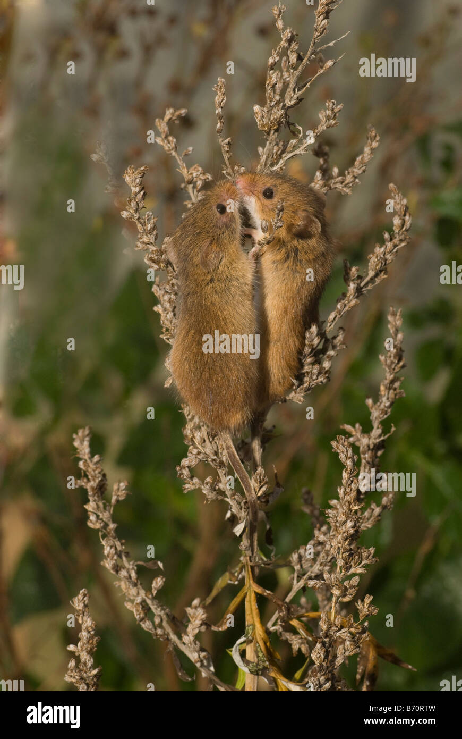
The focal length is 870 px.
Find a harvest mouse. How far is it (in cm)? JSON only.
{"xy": [217, 322], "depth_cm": 19.9}
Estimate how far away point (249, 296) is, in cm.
20.3
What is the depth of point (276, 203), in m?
0.207
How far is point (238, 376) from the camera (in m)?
0.200
